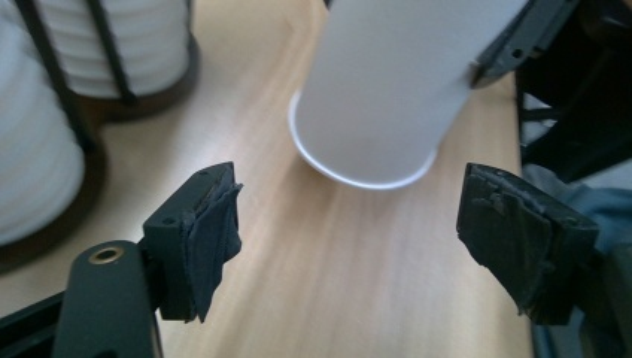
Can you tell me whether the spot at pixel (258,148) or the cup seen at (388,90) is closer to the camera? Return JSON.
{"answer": "cup seen at (388,90)"}
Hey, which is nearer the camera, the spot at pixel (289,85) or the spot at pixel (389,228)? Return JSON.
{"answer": "spot at pixel (389,228)"}
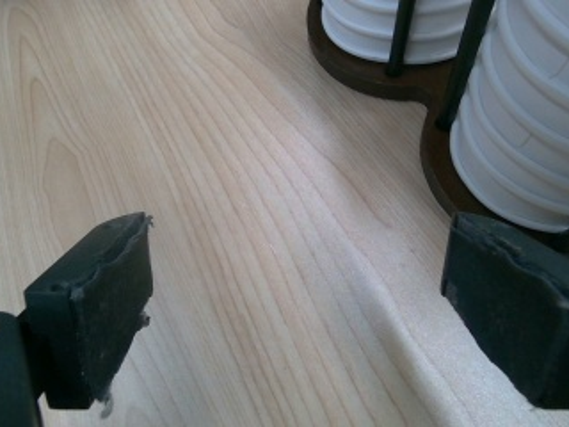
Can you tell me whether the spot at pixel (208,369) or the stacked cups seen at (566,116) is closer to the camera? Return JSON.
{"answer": "stacked cups seen at (566,116)"}
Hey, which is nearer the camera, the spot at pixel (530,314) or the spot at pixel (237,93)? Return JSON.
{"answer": "spot at pixel (530,314)"}
